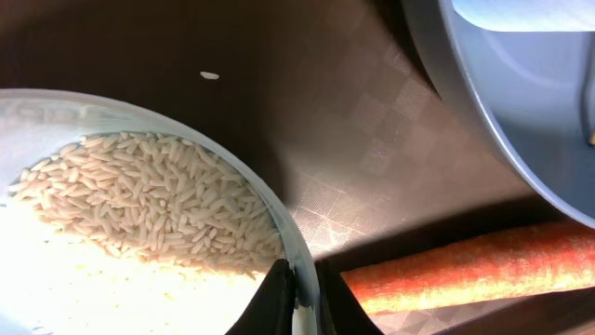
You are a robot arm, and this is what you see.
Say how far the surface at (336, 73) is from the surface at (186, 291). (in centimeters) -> Around 9.3 centimeters, point to point.
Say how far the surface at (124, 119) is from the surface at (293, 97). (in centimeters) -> Around 5.3 centimeters, point to point.
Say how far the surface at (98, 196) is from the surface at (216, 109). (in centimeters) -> Around 4.7 centimeters, point to point.
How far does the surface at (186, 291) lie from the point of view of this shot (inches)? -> Estimated at 4.2 inches.
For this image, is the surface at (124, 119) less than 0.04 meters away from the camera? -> No
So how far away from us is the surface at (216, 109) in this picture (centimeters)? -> About 10.2 centimeters.
